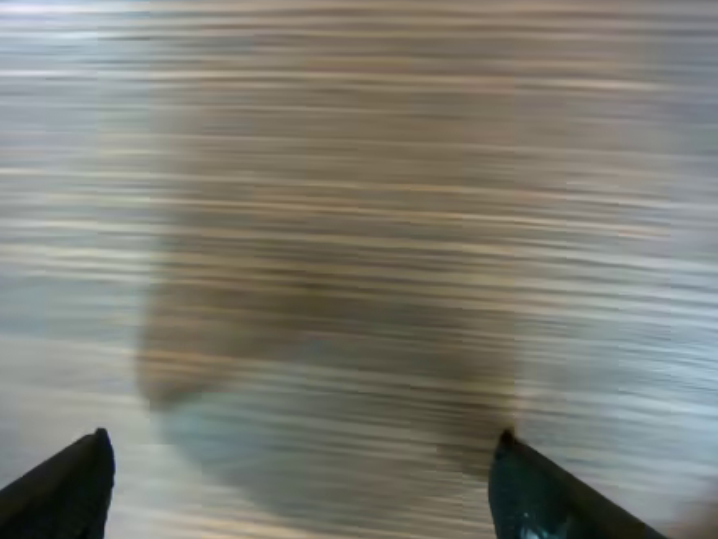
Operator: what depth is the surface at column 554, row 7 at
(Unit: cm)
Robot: 6.3 cm.
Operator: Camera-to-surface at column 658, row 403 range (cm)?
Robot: 9.0 cm.
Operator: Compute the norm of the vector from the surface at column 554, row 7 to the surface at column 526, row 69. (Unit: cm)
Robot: 0.7 cm.
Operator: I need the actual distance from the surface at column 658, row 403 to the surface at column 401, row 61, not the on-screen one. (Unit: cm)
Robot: 6.8 cm.
